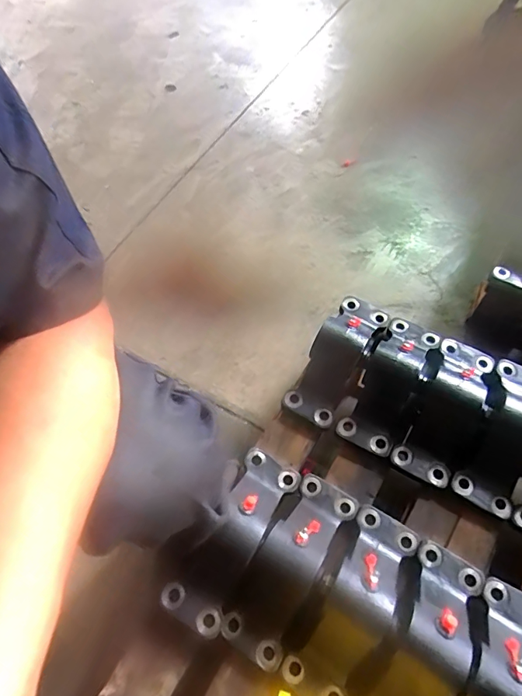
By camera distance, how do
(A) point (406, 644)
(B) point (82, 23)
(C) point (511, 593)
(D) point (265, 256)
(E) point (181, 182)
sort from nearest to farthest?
(A) point (406, 644) → (C) point (511, 593) → (D) point (265, 256) → (E) point (181, 182) → (B) point (82, 23)

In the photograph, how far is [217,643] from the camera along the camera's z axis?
0.54 meters

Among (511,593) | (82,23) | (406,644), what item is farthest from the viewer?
(82,23)

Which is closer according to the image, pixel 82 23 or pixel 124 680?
pixel 124 680

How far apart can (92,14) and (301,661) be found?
1.99m

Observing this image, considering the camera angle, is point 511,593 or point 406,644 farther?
point 511,593

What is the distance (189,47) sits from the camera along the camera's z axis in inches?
54.73

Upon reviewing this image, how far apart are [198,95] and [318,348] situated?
39.28 inches

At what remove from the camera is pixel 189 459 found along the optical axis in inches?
11.81

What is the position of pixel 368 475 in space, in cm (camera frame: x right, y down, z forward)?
(15.0, 17.7, 61.2)

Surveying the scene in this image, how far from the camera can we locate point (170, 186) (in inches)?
43.76

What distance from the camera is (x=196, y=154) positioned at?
115.1 cm

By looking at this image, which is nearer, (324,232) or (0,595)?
(0,595)

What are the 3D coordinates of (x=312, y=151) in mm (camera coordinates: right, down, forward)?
(131, -500, 1113)

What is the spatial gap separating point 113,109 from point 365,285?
88.7 centimetres

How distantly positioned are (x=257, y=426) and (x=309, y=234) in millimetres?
472

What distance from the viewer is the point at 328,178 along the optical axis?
1.11 meters

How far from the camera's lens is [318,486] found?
599 mm

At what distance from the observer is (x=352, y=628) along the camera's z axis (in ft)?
1.62

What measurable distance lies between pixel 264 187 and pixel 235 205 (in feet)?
0.28

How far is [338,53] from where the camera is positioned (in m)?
1.32

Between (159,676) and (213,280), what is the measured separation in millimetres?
690

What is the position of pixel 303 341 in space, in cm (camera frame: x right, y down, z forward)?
(8.4, -1.3, 87.3)
